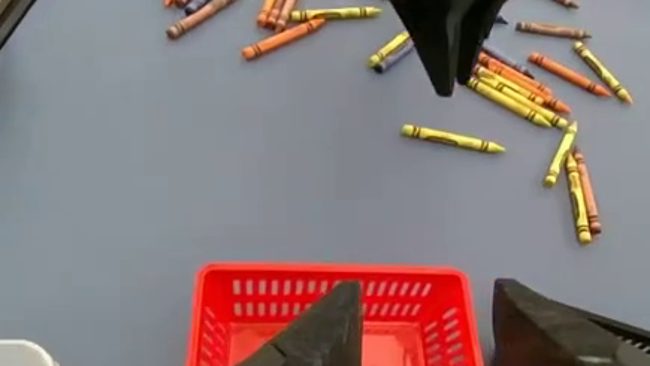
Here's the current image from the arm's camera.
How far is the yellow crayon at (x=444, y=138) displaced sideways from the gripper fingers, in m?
Probably 0.043 m to the right.
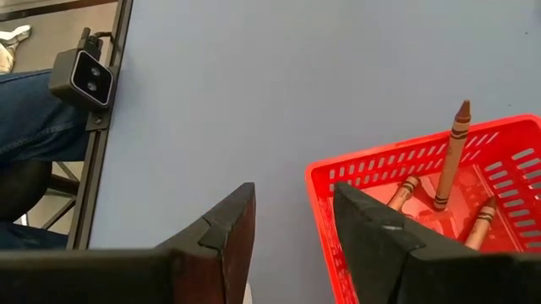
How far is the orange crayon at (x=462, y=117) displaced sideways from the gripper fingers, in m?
Probably 0.103 m to the right.
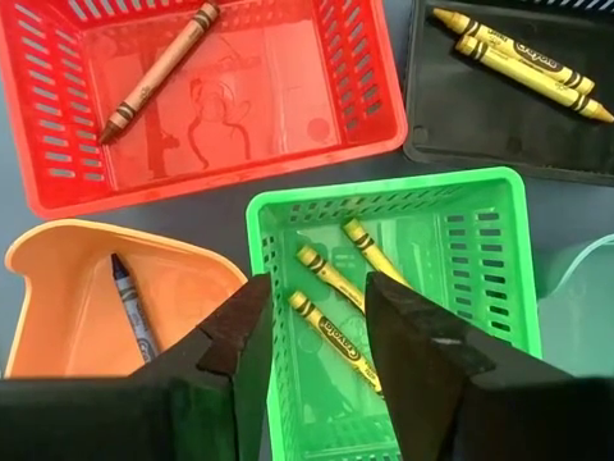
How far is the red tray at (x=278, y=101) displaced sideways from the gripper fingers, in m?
Probably 0.011 m to the left.
